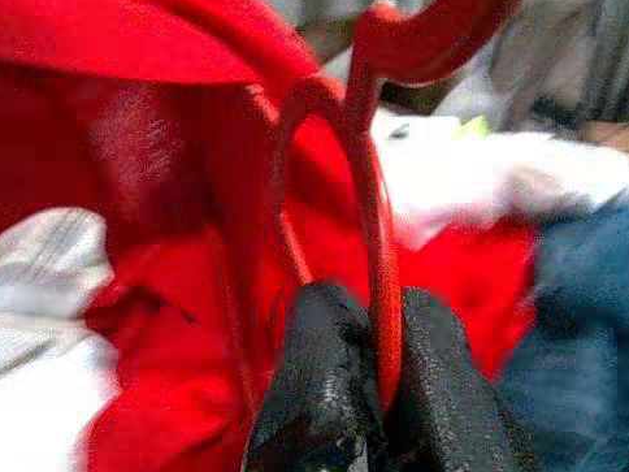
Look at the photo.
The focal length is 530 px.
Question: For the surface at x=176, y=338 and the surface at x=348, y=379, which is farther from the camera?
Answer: the surface at x=176, y=338

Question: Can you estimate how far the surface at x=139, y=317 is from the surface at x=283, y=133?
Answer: about 16.1cm

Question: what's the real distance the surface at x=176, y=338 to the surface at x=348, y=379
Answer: about 19.4cm

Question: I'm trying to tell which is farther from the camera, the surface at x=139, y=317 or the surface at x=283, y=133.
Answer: the surface at x=139, y=317

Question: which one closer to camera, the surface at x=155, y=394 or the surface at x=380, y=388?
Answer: the surface at x=380, y=388

